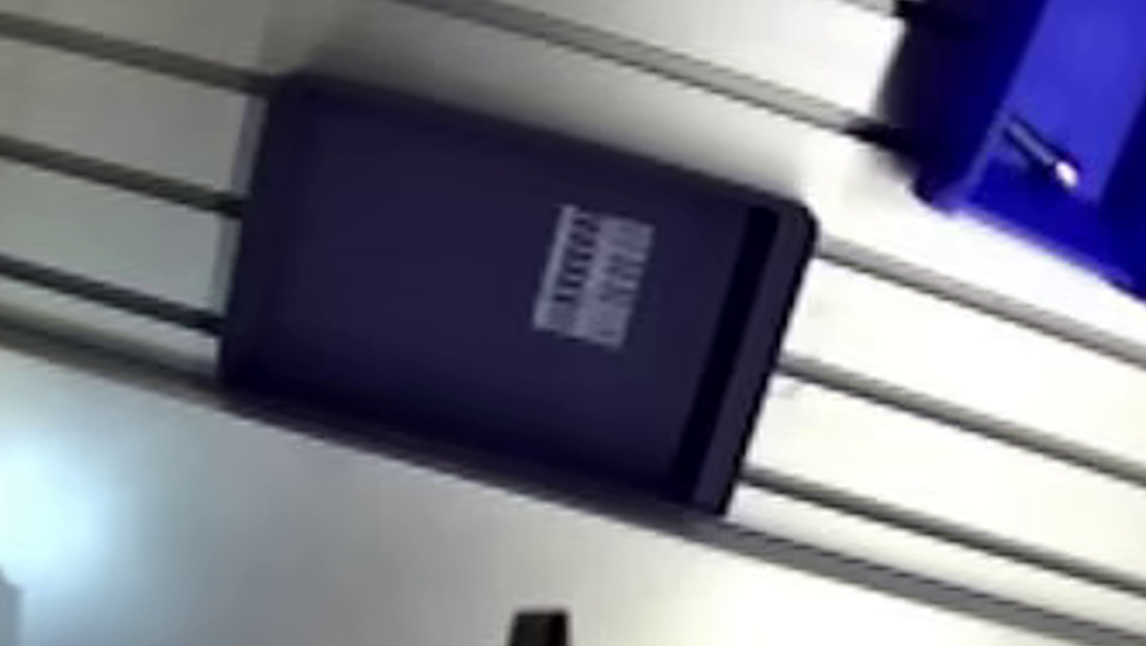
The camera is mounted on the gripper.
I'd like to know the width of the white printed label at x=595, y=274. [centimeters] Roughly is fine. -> Around 4 centimetres
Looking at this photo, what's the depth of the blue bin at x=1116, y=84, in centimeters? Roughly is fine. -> Around 49 centimetres
